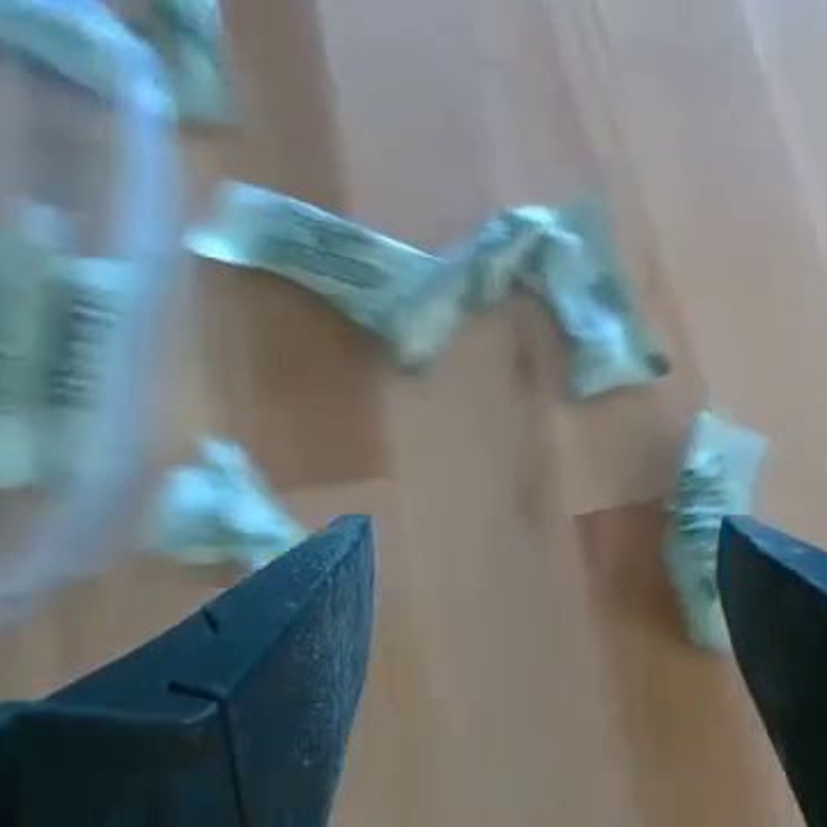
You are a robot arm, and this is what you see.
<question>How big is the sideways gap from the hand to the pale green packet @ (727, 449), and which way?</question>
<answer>Maybe 0.056 m right.</answer>
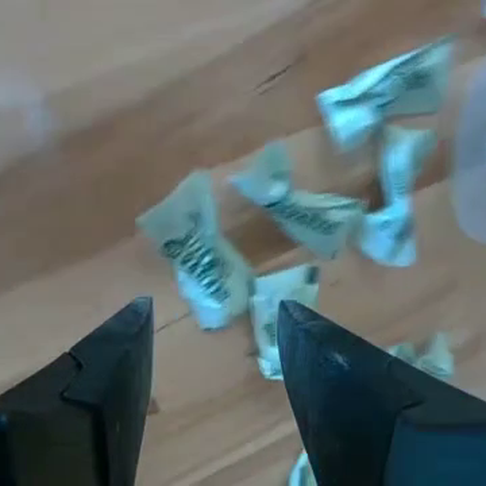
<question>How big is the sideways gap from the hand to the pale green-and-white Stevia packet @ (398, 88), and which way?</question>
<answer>Maybe 0.071 m right.</answer>
